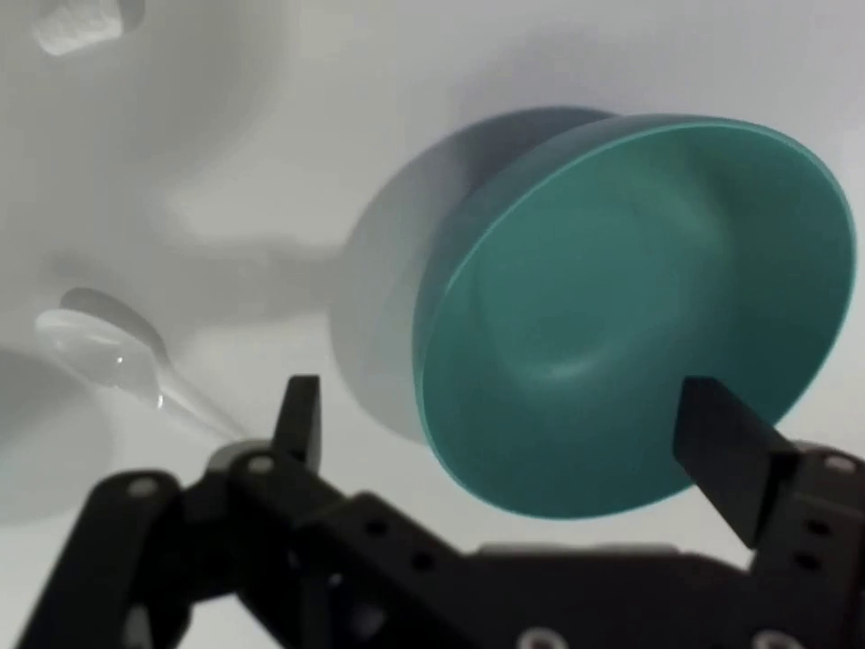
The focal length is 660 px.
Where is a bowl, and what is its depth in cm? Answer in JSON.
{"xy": [641, 264], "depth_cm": 29.9}
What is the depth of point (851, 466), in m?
0.11
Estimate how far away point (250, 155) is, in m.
0.24
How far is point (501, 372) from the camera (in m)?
0.31
